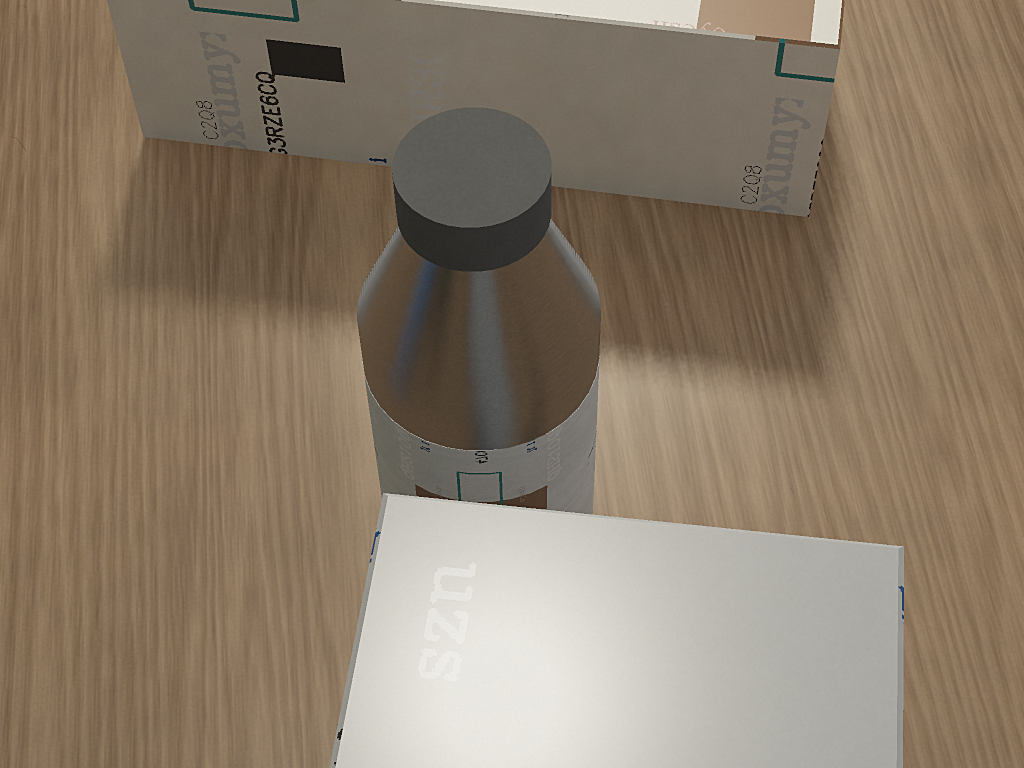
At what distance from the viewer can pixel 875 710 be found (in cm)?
20.1

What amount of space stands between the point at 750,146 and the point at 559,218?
59 millimetres

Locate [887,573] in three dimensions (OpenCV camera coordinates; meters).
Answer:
(0.044, 0.022, 0.211)

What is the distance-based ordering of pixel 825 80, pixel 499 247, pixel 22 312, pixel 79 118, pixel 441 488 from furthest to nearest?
pixel 79 118
pixel 22 312
pixel 825 80
pixel 441 488
pixel 499 247

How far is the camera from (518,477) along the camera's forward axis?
38.5 centimetres

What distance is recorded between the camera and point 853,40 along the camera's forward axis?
0.562 meters

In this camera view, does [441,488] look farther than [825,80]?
No

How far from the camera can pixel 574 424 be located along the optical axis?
383mm

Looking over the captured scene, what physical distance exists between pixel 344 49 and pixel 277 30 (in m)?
0.019

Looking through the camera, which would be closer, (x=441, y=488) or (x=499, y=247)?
(x=499, y=247)

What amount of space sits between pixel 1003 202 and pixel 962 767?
0.177 metres

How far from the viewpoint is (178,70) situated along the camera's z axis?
0.516 metres

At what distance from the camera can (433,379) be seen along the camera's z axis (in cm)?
36.0

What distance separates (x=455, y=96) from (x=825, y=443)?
0.459ft

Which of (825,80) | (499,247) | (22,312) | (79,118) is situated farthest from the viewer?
(79,118)

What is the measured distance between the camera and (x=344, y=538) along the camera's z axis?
0.464m

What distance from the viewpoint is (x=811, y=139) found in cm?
49.5

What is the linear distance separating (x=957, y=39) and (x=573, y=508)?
9.30 inches

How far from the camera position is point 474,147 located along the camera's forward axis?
34.3 centimetres

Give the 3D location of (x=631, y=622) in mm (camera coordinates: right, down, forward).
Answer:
(14, 27, 208)

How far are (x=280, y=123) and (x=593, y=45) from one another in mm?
101

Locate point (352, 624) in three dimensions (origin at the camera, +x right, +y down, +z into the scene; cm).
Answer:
(-4.0, 6.0, 45.0)

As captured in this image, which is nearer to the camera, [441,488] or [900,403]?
[441,488]
